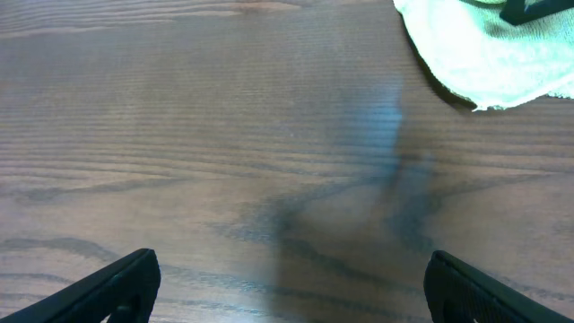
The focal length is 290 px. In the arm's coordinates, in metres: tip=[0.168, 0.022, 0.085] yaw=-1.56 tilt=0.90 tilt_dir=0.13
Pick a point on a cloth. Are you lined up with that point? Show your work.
Cloth: pixel (500, 63)
Spot straight below the gripper: (310, 281)
Gap right in the image ≈ 0.154 m
Gap up in the image ≈ 0.156 m
Image right, in the arm's axes = (cos(yaw), sin(yaw)) = (cos(-1.56), sin(-1.56)) = (0.011, -1.000)
Image up, in the arm's axes = (-sin(yaw), cos(yaw)) = (1.000, 0.011)
Move = gap right × image right + gap up × image up = 0.154 × (0.011, -1.000) + 0.156 × (1.000, 0.011) = (0.158, -0.152) m
Goal = tip + move = (0.168, 0.022) + (0.158, -0.152) = (0.326, -0.130) m
Distance to move = √(0.158² + (-0.152)²) = 0.219 m
Lined up (within 0.02 m)? 0.219 ≥ 0.02, so no
